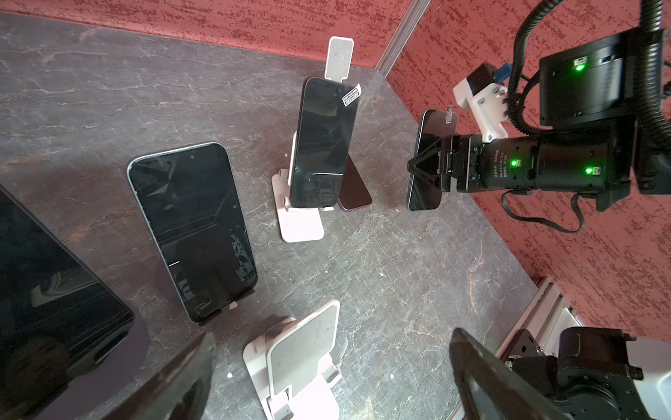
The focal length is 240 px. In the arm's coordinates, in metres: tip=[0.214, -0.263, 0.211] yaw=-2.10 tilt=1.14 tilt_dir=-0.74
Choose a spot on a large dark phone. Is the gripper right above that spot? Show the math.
Large dark phone: pixel (66, 321)
Going straight down, the gripper lands at: (277, 362)
Offset right in the picture ~ -0.131 m
Offset up in the picture ~ 0.018 m
Picture right, in the arm's axes = (cos(yaw), sin(yaw)) = (cos(-2.10), sin(-2.10)) = (-0.505, -0.863)
Picture up, in the arm's axes = (-sin(yaw), cos(yaw)) = (0.863, -0.505)
Move = offset right * picture right + offset up * picture up = -0.131 * (-0.505, -0.863) + 0.018 * (0.863, -0.505) = (0.082, 0.104) m
New position = tip + move = (0.214, -0.263) + (0.082, 0.104) = (0.296, -0.159) m
Length of the move = sqrt(0.082**2 + 0.104**2) = 0.132 m
Lined up (within 0.02 m)? 0.132 >= 0.02, so no
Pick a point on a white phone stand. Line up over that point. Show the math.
White phone stand: pixel (294, 375)
Going straight down, the gripper lands at: (277, 362)
Offset right in the picture ~ 0.023 m
Offset up in the picture ~ -0.006 m
Picture right, in the arm's axes = (cos(yaw), sin(yaw)) = (cos(-2.10), sin(-2.10)) = (-0.505, -0.863)
Picture up, in the arm's axes = (-sin(yaw), cos(yaw)) = (0.863, -0.505)
Move = offset right * picture right + offset up * picture up = 0.023 * (-0.505, -0.863) + (-0.006) * (0.863, -0.505) = (-0.017, -0.017) m
New position = tip + move = (0.214, -0.263) + (-0.017, -0.017) = (0.197, -0.280) m
Length of the move = sqrt((-0.017)**2 + (-0.017)**2) = 0.024 m
Already lined up (within 0.02 m)? 0.024 >= 0.02, so no
